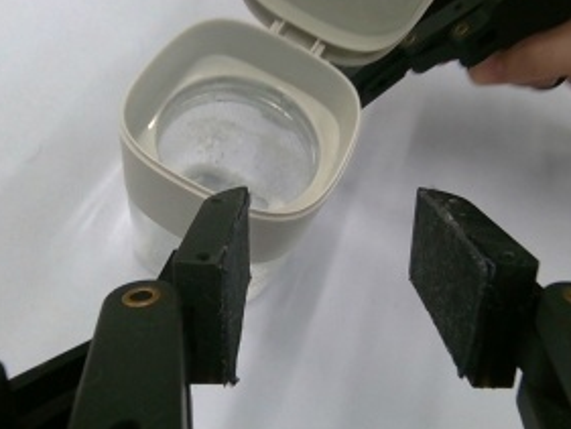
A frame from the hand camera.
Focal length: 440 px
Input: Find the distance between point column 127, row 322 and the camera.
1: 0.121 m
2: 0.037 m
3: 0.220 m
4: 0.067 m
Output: 4
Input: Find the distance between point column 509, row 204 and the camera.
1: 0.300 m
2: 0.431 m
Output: 1
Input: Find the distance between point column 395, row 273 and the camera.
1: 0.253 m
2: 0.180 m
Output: 1
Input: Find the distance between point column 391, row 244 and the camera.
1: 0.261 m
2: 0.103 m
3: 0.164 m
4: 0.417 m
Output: 1
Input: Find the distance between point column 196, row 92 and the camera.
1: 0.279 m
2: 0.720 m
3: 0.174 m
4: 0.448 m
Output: 3
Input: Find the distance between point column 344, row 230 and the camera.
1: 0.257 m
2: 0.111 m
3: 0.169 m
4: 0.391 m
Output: 1
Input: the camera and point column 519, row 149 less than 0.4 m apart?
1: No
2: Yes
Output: 2
